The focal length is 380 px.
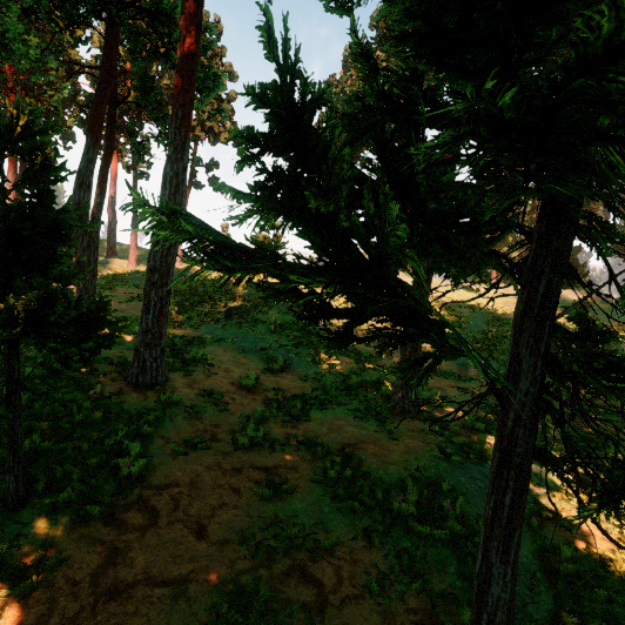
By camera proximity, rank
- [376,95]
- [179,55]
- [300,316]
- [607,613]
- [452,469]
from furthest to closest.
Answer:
[179,55] > [452,469] > [607,613] > [300,316] > [376,95]

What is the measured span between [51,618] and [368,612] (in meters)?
4.04

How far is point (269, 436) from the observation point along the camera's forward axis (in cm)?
928

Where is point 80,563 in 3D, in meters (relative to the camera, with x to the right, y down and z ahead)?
(-3.33, 3.59, 5.34)

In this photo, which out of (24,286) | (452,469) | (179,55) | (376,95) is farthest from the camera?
(179,55)

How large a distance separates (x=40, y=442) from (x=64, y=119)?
4607 cm

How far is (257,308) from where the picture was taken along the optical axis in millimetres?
23057

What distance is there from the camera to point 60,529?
228 inches

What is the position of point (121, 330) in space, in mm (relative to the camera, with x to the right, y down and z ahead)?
(-3610, 344, 7045)

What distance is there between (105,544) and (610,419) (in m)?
17.6

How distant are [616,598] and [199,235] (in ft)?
29.3

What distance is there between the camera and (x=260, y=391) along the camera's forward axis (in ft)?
40.5

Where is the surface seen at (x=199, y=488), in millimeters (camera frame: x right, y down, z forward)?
(-2166, 3349, 7144)

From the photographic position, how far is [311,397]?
1191cm

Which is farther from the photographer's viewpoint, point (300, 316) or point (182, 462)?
point (182, 462)

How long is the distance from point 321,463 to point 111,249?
43.7 m

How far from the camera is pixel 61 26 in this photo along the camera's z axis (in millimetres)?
14125

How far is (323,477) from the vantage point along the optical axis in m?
7.89

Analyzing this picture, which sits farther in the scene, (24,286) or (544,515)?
(544,515)

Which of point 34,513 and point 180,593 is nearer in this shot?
point 180,593

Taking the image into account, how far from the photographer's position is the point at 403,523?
6.76 m

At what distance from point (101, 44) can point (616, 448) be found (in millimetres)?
42463

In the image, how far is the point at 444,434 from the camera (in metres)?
10.1
